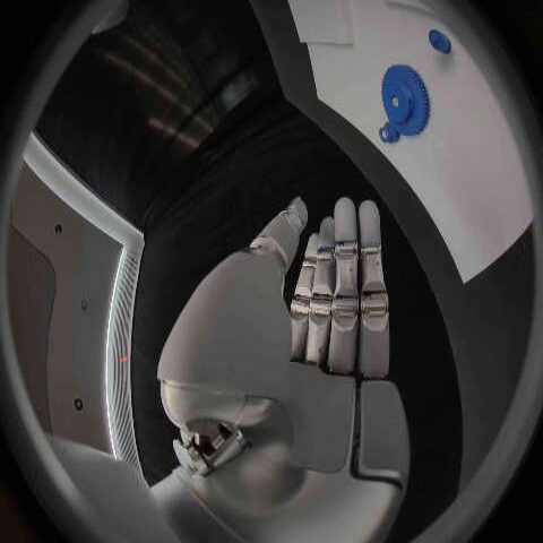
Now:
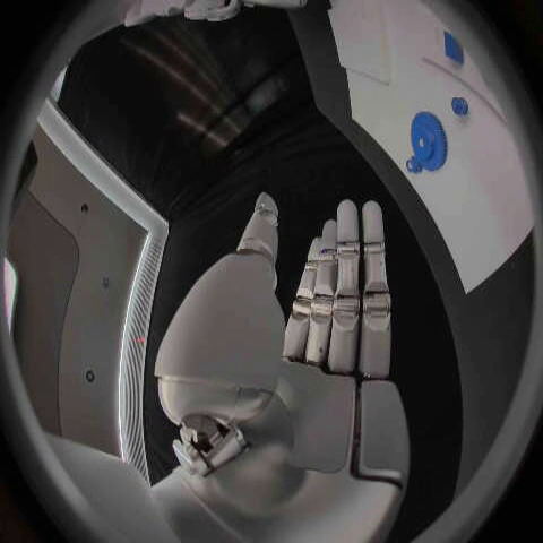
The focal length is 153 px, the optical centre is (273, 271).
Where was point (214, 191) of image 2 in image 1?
[187, 195]
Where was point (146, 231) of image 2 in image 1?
[121, 244]
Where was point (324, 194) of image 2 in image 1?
[298, 186]
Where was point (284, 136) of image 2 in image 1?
[256, 132]
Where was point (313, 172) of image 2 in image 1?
[287, 165]
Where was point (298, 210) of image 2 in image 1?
[272, 206]
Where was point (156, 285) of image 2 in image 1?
[135, 300]
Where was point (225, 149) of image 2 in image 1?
[197, 151]
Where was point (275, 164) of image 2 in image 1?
[248, 161]
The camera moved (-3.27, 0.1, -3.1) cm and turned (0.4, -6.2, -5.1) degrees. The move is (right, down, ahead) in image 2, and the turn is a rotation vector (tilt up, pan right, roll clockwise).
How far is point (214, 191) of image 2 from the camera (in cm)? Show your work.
In image 1: (187, 195)
Lens distortion: too large to triangulate
Depth by eye ≈ 129.3 cm
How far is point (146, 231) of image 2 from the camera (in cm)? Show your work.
In image 1: (121, 244)
Lens distortion: too large to triangulate
Depth by eye ≈ 127.7 cm
